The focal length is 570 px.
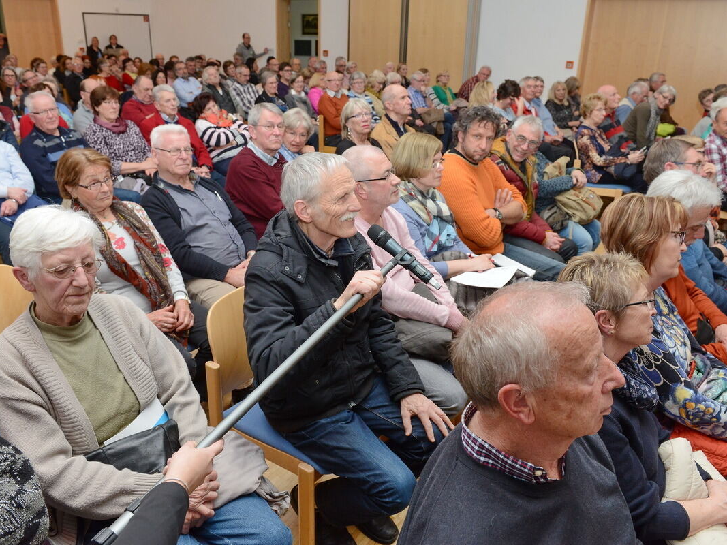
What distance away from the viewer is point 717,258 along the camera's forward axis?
3.16 metres

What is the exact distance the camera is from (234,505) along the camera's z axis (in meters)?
1.53

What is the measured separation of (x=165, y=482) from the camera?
1.04 meters

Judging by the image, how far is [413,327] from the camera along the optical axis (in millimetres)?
2217

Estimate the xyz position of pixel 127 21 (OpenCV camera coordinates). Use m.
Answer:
(-5.25, -5.59, 12.66)

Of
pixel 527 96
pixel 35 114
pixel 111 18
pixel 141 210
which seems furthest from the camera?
pixel 111 18

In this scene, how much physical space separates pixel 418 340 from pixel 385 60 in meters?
10.3

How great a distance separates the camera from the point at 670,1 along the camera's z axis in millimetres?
8911

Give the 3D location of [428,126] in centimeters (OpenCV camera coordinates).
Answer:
(77, -175, 688)

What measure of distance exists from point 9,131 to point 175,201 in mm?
2293

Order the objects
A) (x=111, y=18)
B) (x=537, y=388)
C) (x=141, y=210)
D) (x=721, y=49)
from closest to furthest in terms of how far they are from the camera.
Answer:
(x=537, y=388) < (x=141, y=210) < (x=721, y=49) < (x=111, y=18)

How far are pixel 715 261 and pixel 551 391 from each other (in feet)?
8.19

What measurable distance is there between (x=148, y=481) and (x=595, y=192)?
4.36 meters

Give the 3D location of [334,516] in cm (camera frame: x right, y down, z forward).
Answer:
(-10, 79, 185)

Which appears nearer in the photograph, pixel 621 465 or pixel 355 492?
pixel 621 465

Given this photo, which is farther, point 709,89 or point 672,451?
point 709,89

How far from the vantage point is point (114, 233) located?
2385 millimetres

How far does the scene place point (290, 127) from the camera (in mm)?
3801

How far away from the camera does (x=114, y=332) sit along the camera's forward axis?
157 centimetres

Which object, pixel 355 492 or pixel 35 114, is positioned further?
pixel 35 114

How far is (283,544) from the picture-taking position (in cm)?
150

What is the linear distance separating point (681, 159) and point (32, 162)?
12.9 feet

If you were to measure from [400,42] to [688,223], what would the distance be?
31.9ft
